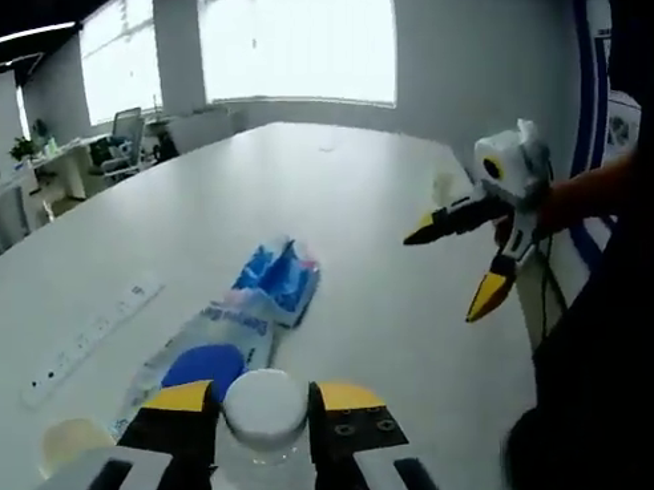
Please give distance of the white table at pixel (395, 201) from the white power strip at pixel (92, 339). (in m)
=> 0.672m
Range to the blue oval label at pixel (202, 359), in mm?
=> 283mm
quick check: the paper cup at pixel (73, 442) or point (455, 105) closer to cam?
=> the paper cup at pixel (73, 442)
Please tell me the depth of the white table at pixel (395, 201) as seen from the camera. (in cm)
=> 66.5cm
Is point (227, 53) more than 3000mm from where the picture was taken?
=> no
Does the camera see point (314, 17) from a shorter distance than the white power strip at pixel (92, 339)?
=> no
